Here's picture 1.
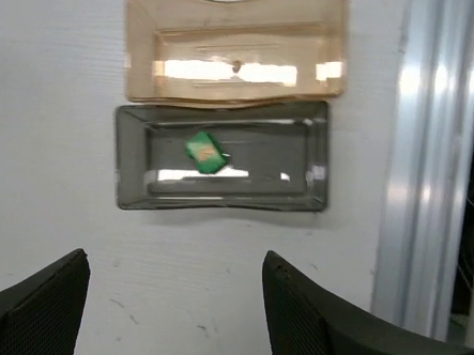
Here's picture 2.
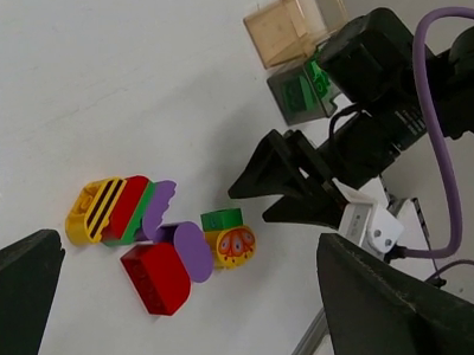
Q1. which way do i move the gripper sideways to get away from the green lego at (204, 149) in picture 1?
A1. left

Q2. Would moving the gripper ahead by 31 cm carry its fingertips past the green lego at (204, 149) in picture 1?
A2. Yes.

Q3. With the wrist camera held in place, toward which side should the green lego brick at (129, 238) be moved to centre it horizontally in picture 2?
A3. right

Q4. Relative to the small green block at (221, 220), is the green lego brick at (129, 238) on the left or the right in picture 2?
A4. left

